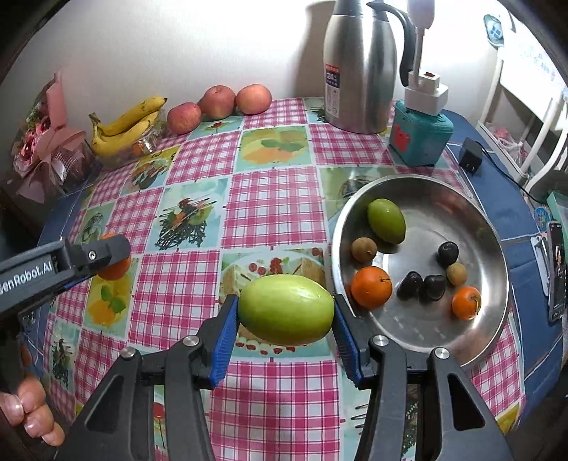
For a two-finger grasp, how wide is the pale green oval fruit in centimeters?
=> 4.9 cm, roughly.
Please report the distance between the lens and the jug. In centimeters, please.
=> The jug sits about 23.7 cm away.
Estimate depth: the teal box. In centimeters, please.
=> Looks like 23.1 cm.
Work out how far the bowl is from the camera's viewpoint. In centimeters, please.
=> I'd say 22.3 cm.
